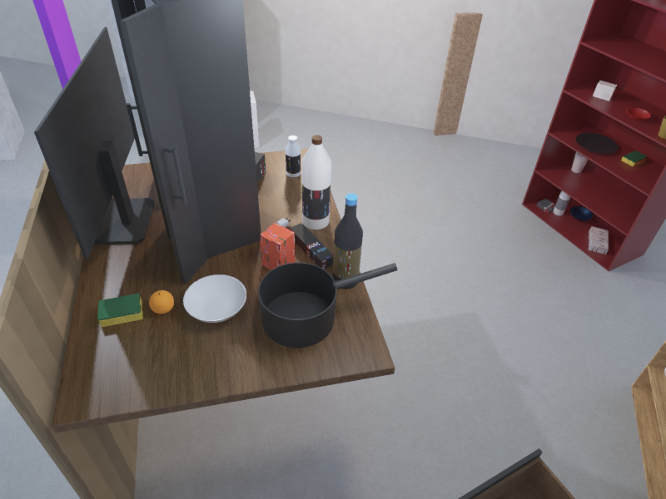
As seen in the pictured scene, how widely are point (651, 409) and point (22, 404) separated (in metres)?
2.298

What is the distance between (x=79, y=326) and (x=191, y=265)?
324 millimetres

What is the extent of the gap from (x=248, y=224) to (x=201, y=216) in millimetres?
156

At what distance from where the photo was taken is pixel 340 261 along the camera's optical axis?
1427 mm

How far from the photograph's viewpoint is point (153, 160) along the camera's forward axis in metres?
1.203

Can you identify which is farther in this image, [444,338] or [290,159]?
[444,338]

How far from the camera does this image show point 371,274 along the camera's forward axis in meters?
1.358

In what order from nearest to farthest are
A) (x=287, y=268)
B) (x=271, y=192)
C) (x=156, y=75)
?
(x=156, y=75) → (x=287, y=268) → (x=271, y=192)

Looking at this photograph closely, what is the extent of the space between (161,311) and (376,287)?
145.6 cm

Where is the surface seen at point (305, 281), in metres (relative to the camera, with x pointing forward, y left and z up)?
(1.445, 0.077, -0.089)

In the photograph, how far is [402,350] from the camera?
2.379 metres

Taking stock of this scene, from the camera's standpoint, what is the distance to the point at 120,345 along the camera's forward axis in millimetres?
1324

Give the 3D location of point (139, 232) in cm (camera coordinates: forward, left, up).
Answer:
(162.6, 60.3, 5.3)

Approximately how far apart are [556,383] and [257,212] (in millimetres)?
1564

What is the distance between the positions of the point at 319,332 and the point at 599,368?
1.637 m

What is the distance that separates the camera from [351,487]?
6.293ft

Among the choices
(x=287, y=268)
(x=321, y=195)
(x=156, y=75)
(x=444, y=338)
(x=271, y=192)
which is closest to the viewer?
(x=156, y=75)

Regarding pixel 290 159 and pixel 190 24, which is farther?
pixel 290 159

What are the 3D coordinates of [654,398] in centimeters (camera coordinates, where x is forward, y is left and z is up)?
(204.7, -126.1, -58.6)

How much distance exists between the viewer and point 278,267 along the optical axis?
1.388 metres

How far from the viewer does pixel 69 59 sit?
2315 millimetres

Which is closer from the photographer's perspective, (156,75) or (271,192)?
(156,75)

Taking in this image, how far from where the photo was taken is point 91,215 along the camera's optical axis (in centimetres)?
140.1
